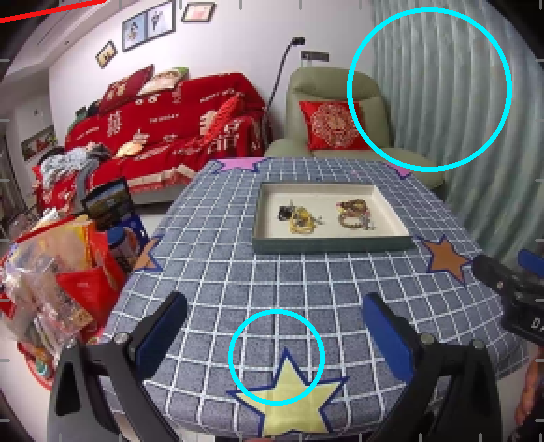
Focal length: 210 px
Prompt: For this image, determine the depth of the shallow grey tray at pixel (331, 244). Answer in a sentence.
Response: The camera is 33.3 centimeters from the shallow grey tray at pixel (331, 244).

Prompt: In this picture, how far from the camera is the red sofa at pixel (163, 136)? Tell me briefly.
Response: 149.5 centimeters from the camera.

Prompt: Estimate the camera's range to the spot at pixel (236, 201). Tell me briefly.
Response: Around 48.6 centimeters.

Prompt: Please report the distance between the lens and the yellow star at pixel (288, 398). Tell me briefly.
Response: Roughly 17.4 centimeters from the viewpoint.

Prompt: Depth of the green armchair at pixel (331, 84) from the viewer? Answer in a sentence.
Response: I'd say 118.8 centimeters.

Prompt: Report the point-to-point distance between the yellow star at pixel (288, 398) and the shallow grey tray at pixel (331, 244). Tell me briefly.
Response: Approximately 23.7 centimeters.

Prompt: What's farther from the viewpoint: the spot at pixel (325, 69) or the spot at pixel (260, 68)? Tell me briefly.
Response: the spot at pixel (260, 68)

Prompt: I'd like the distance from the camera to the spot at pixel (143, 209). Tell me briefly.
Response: Roughly 142.1 centimeters from the viewpoint.

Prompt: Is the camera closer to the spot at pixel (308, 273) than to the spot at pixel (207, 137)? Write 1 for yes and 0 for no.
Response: 1

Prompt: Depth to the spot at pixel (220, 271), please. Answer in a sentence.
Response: I'd estimate 32.3 centimeters.

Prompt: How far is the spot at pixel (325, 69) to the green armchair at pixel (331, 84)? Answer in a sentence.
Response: I'd say 16.0 centimeters.

